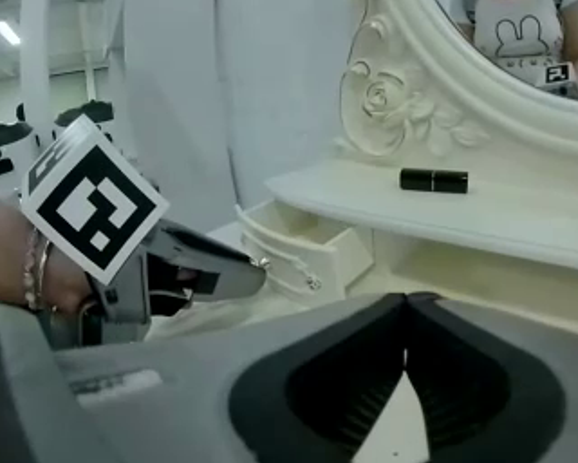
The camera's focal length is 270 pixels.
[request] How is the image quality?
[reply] Slightly soft, with cool, muted lighting.
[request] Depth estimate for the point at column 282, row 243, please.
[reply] Approximately 28.2 cm.
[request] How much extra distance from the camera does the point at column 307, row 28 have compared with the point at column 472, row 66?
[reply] About 22.7 cm.
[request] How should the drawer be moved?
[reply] Hold its knob and slide it gently straight.
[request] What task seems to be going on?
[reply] A hand-held gripper seems to be opening or closing a small drawer on a white vanity.
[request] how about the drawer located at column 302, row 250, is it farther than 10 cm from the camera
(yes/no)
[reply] yes
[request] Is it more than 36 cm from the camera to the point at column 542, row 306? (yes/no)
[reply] no
